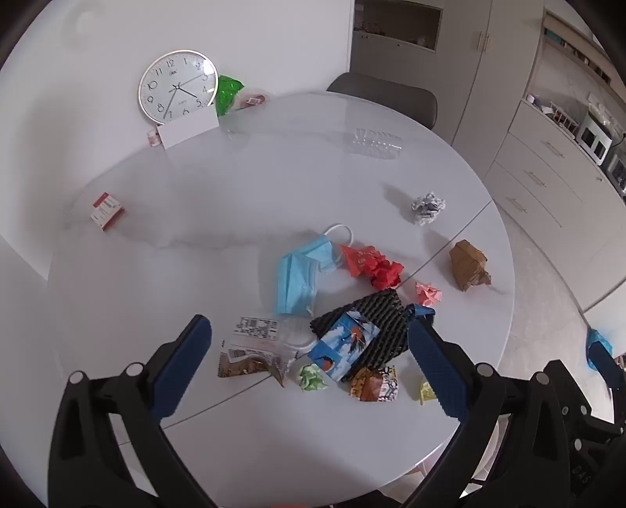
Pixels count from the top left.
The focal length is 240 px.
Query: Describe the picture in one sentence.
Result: Two black gripper arms with blue pads reach over a round white table scattered with crumpled paper, wrappers, a face mask and other small items, with a clock at the back and a kitchen area to the right.
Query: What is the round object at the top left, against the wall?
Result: It is a clock with a white face.
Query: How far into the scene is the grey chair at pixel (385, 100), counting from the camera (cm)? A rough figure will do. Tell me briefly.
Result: About 78 cm from the camera.
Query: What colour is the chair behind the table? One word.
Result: Grey
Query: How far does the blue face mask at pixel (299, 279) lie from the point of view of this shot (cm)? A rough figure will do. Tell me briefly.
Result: 34 cm.
